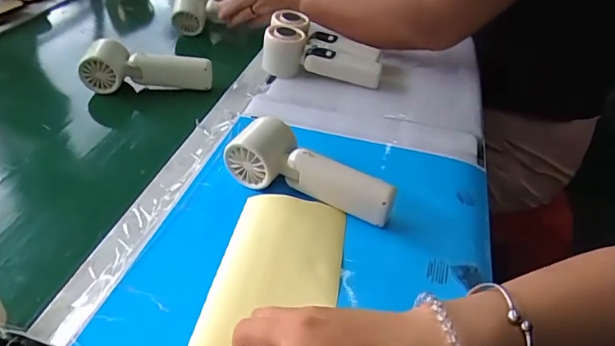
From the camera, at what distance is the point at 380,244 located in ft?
1.378

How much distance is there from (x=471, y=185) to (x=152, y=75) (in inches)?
16.72

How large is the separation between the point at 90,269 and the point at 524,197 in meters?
0.725

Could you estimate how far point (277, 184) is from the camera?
45.4cm

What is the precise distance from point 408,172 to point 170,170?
25.5 cm

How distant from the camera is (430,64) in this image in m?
0.722

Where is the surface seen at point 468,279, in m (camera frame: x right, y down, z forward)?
(0.137, 0.091, 0.396)

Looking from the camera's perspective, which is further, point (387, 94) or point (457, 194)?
point (387, 94)

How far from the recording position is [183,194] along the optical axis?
1.475ft

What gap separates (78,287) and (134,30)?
1139 millimetres

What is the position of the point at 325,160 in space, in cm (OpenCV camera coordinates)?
(1.7, -1.2, 42.8)

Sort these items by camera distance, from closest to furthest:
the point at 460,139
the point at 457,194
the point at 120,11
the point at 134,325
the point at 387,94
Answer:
the point at 134,325, the point at 457,194, the point at 460,139, the point at 387,94, the point at 120,11

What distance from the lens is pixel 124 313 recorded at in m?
0.344

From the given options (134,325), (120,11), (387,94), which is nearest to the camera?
(134,325)

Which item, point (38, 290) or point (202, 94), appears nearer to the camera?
point (38, 290)

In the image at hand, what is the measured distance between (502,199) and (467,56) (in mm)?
272

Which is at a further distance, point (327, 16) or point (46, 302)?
point (327, 16)

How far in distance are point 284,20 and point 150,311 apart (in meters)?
0.455

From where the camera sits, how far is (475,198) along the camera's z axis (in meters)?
0.474

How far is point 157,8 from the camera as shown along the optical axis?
1.317 metres

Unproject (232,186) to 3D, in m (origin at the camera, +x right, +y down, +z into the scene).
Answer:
(-0.075, 0.013, 0.464)

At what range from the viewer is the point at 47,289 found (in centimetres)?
37.5

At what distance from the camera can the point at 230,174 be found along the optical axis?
0.463 metres
